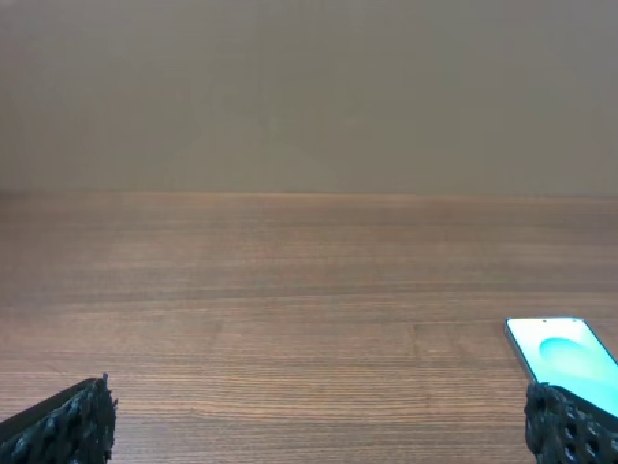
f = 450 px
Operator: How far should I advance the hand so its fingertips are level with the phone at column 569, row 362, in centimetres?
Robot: 19.4 centimetres
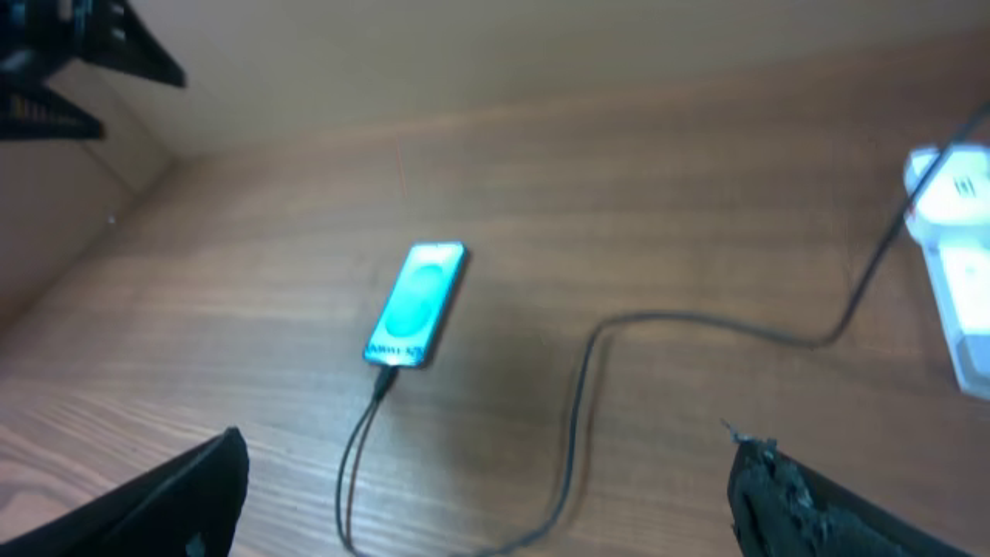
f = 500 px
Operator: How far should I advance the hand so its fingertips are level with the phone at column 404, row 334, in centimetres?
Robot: 34.4 centimetres
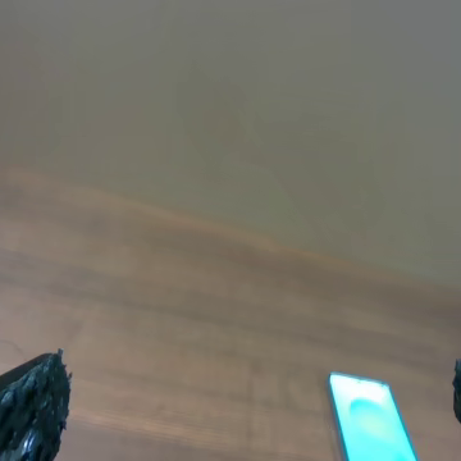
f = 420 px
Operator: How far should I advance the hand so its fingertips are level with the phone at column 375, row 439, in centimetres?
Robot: 17.6 centimetres
